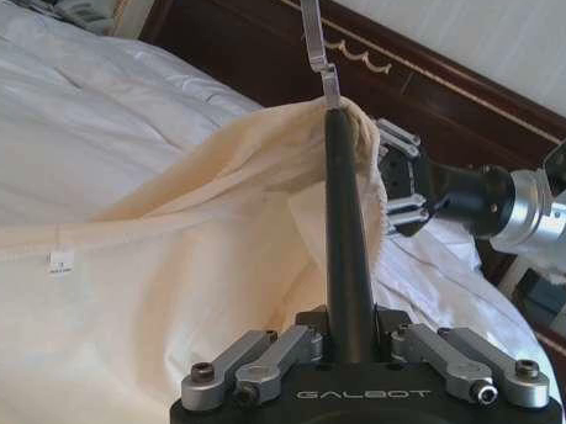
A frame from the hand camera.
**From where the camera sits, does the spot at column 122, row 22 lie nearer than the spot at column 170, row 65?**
no

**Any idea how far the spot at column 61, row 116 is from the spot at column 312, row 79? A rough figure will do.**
roughly 1.3 meters

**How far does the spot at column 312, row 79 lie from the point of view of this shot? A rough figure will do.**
roughly 2.0 meters

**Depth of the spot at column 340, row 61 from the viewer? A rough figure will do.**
roughly 2.0 meters

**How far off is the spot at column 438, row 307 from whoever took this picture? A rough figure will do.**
roughly 0.9 meters

